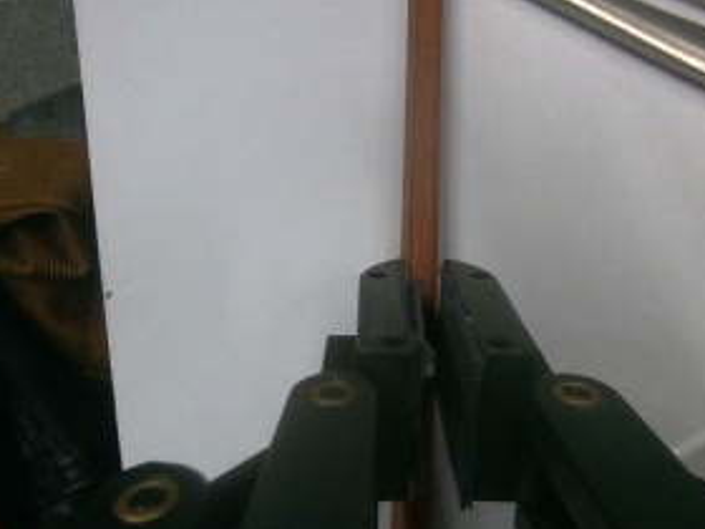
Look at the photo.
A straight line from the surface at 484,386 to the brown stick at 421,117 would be 3.2 inches long.
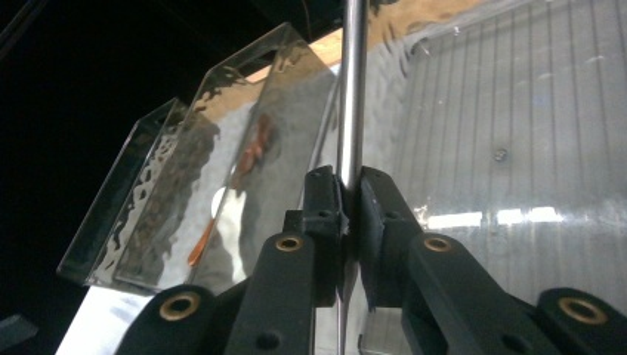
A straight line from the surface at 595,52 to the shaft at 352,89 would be 7.2 inches long.
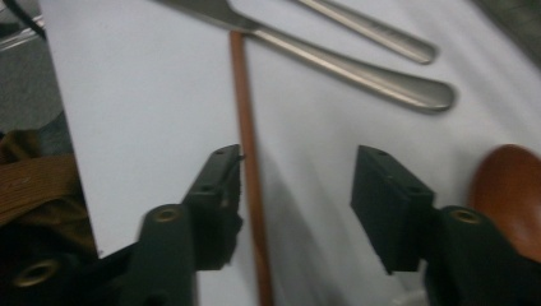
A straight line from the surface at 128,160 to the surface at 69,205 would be 3.2 inches long.
